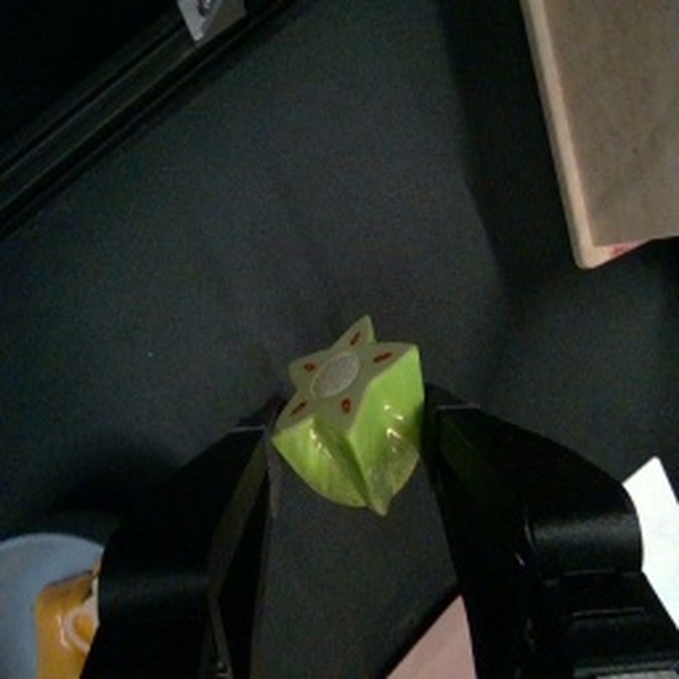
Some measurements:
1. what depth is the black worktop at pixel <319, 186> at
~25.6 cm
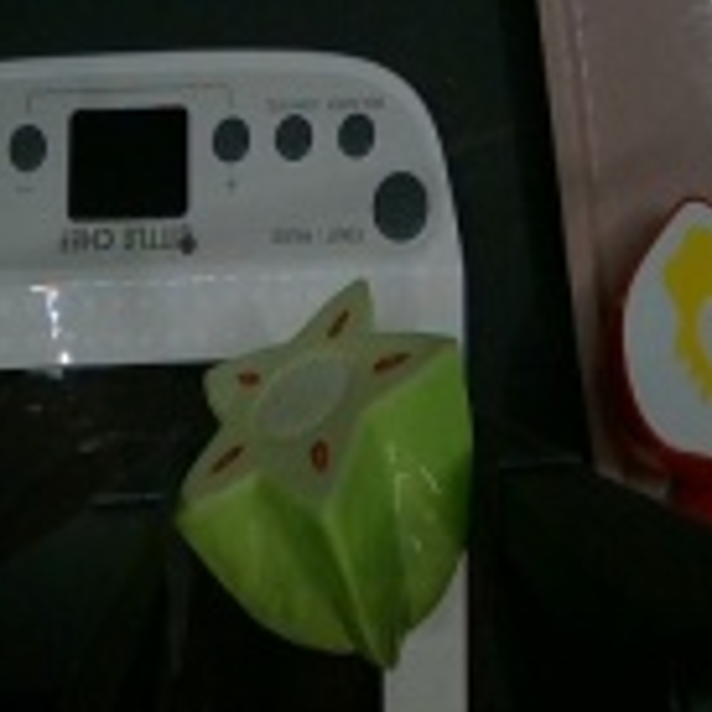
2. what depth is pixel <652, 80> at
~23.7 cm
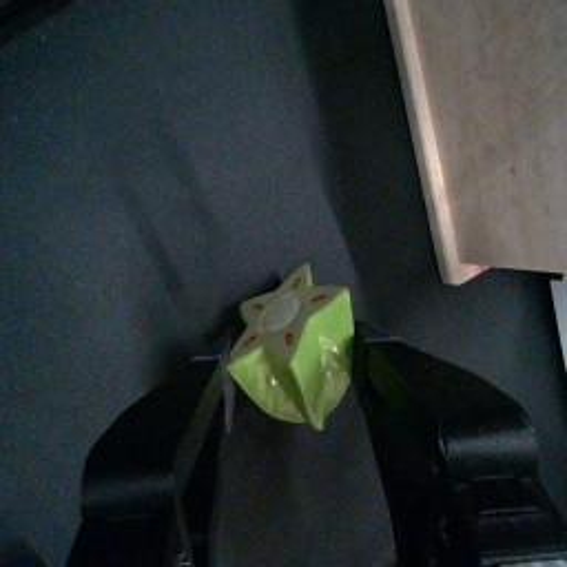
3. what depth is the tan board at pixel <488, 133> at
~15.3 cm
